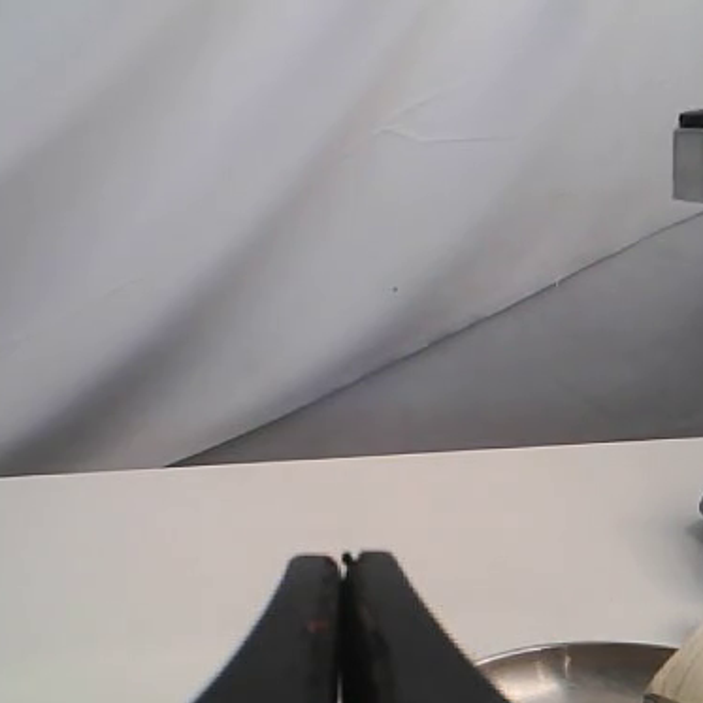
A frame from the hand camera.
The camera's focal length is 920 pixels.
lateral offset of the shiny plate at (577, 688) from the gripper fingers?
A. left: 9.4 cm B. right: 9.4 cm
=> B.
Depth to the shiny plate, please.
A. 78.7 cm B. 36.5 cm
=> B.
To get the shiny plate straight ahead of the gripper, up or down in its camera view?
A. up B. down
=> B.
